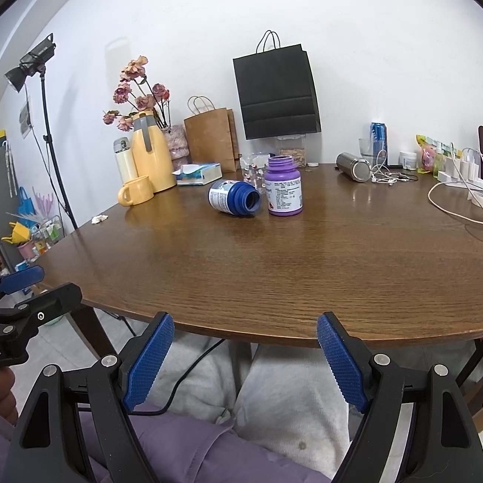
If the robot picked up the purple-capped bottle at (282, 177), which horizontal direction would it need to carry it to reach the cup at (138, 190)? Left.
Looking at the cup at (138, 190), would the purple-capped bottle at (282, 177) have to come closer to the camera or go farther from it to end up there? Farther.
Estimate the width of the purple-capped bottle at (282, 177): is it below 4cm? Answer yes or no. No.
